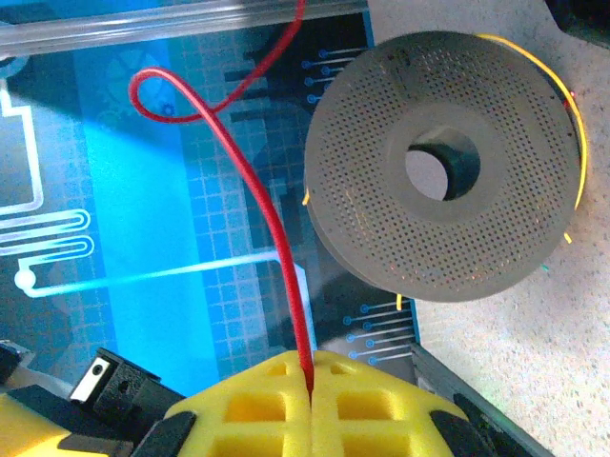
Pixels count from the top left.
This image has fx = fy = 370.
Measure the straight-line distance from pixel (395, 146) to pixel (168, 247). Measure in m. Roughly 0.601 metres.
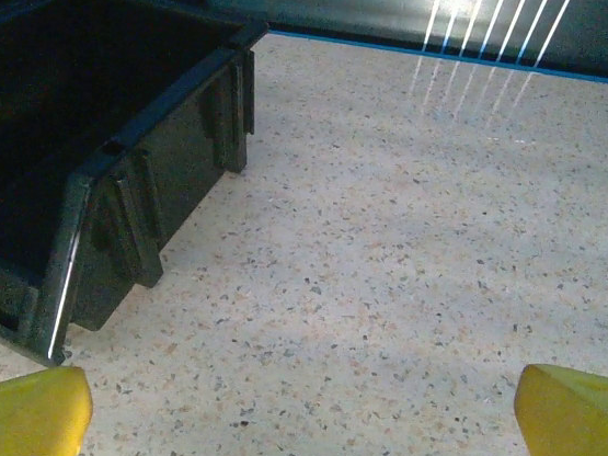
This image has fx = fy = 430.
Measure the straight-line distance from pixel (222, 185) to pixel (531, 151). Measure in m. Roughly 0.217 metres.
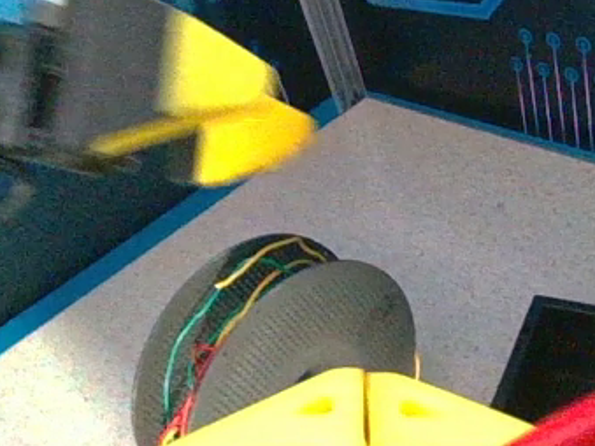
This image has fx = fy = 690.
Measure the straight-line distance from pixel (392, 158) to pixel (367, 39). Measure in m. Roughly 0.214 metres.
